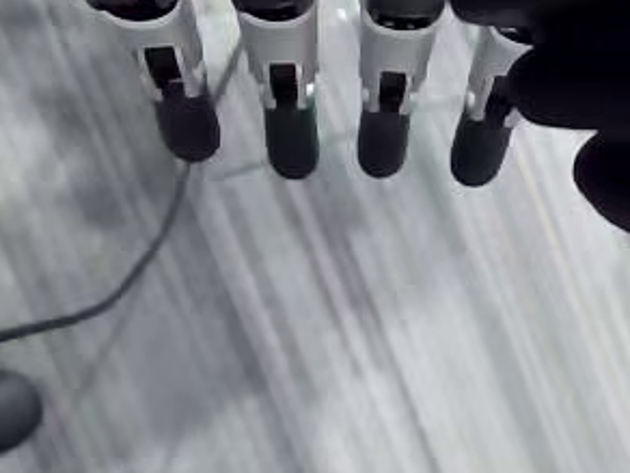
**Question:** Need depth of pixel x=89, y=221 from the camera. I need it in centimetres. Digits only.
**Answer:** 60.2

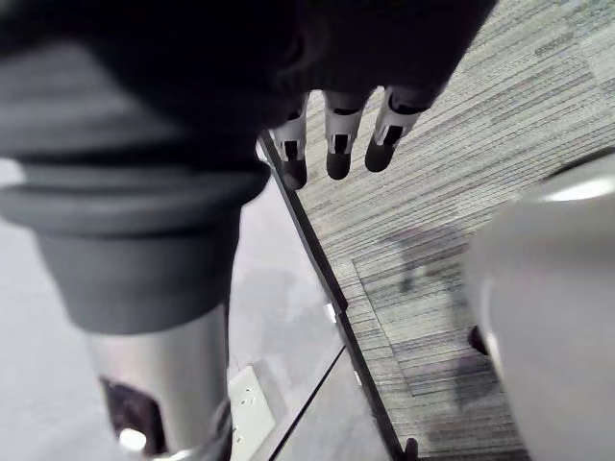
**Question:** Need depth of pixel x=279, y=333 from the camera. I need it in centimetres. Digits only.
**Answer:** 46.4

